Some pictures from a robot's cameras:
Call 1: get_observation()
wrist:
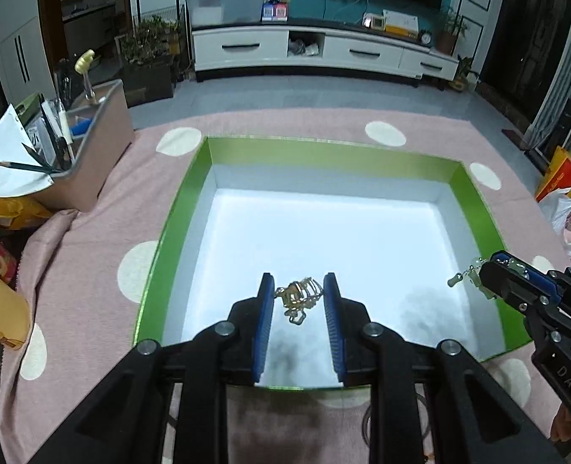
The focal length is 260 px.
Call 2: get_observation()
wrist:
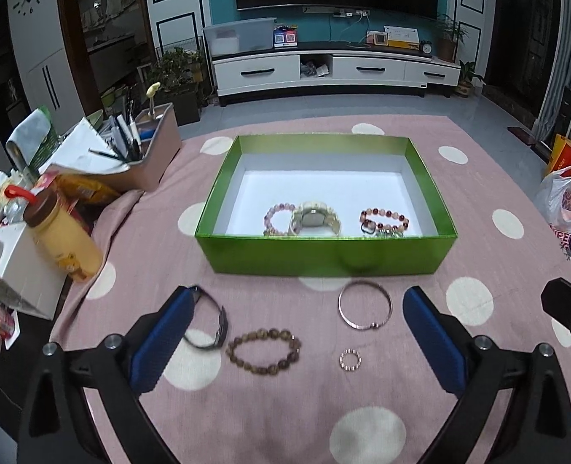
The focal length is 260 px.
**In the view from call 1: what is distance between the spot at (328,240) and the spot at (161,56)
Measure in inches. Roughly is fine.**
68

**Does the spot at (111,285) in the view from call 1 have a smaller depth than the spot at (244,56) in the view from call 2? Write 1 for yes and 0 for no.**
1

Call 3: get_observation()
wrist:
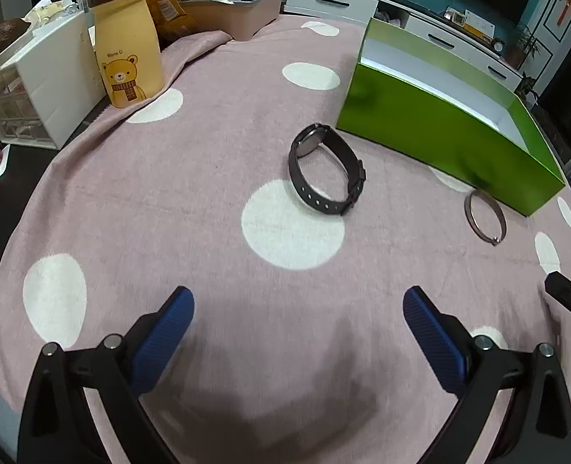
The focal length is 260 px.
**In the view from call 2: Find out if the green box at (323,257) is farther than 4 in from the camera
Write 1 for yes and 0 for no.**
1

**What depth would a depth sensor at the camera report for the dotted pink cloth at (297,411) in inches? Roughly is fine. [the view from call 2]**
8

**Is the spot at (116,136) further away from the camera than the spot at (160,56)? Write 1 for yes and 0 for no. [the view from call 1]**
0

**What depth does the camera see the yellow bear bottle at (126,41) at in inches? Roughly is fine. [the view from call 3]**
6

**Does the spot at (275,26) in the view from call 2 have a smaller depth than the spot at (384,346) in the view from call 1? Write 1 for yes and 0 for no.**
0

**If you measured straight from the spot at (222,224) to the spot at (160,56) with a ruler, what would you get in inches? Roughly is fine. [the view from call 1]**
67

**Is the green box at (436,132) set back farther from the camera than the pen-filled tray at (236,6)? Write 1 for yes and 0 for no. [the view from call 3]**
0

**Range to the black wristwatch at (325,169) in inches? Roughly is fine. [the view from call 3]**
8

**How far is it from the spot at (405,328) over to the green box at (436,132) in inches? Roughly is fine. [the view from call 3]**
7

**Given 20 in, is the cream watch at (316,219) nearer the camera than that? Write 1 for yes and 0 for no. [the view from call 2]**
1

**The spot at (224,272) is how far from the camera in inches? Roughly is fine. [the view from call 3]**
6

